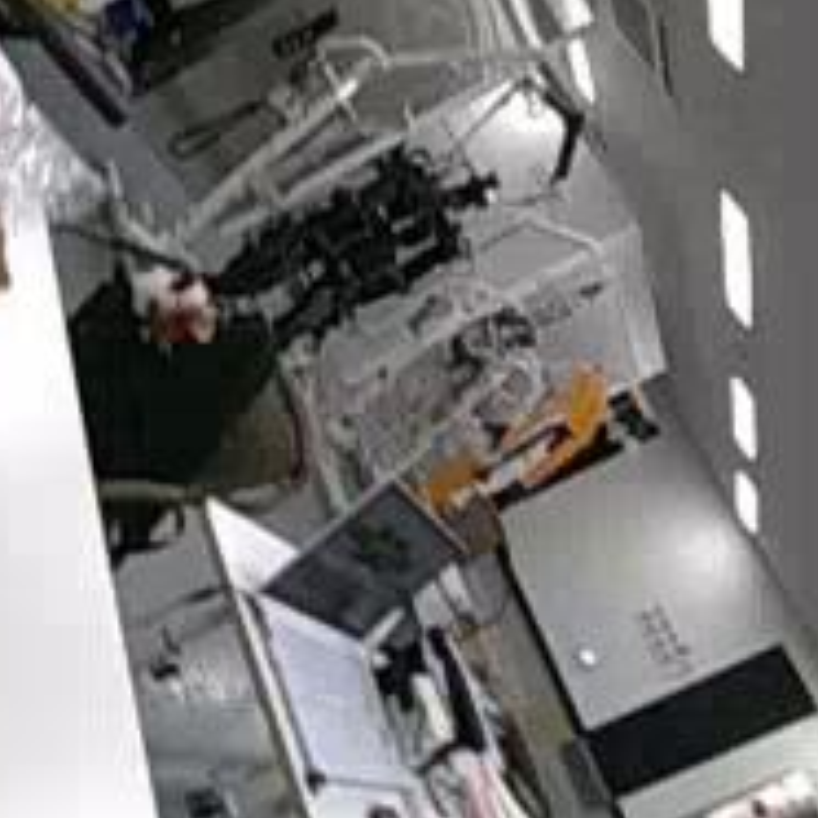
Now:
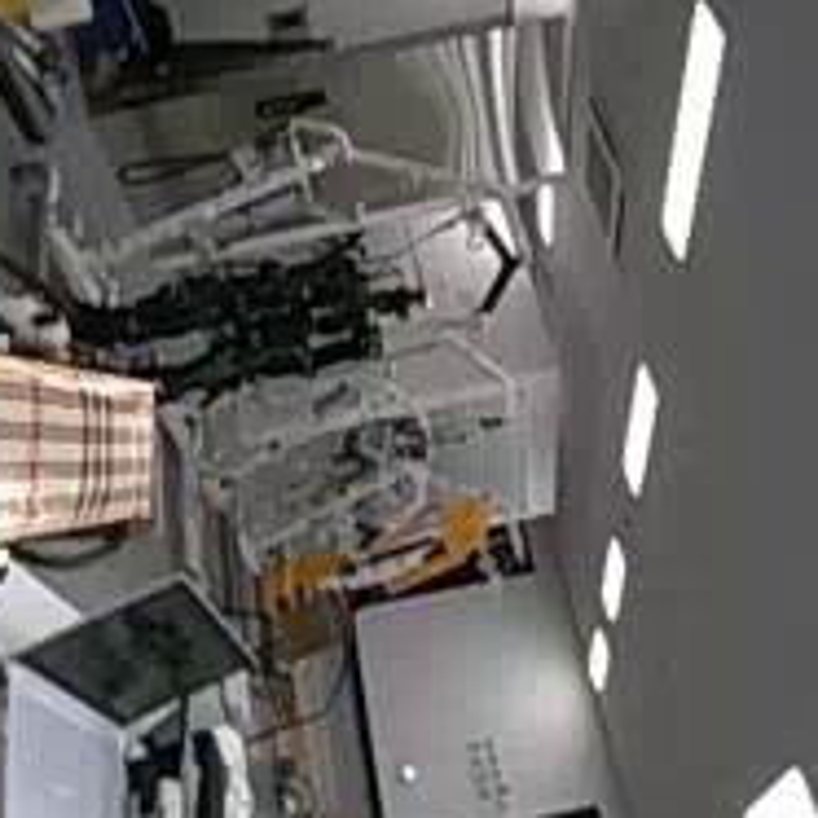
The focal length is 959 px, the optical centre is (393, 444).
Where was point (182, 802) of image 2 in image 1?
[437, 692]
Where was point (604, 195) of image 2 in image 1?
[641, 30]
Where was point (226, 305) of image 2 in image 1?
[310, 244]
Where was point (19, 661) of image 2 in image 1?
[265, 594]
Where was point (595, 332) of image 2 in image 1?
[665, 174]
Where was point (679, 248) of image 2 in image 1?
[736, 60]
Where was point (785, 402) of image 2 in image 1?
out of view
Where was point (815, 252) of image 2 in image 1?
out of view
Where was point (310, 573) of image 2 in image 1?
[444, 490]
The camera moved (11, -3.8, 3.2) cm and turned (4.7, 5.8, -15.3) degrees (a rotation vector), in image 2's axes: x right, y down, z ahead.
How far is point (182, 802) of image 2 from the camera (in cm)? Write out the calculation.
In image 1: (437, 692)
Lens distortion: small
Without the rotation = (437, 692) rotated by (-4.7, -5.8, 15.3) degrees = (261, 768)
Disparity in x = 261 - 182 = 79 px
Pixels from centre = 261 - 393 = -132 px
Depth = (focal length × move right - pixels from centre × move ahead) / disparity = (959 × 11 - (-132) × 3.2) / 79 = (10549 - (-422.4)) / 79 = 10971.4 / 79 = 138.9 cm
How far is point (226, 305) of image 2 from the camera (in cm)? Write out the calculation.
In image 1: (310, 244)
Lens distortion: small
Without the rotation = (310, 244) rotated by (-4.7, -5.8, 15.3) degrees = (260, 295)
Disparity in x = 260 - 226 = 34 px
Pixels from centre = 260 - 393 = -133 px
Depth = (focal length × move right - pixels from centre × move ahead) / disparity = (959 × 11 - (-133) × 3.2) / 34 = (10549 - (-425.6)) / 34 = 10974.6 / 34 = 322.8 cm
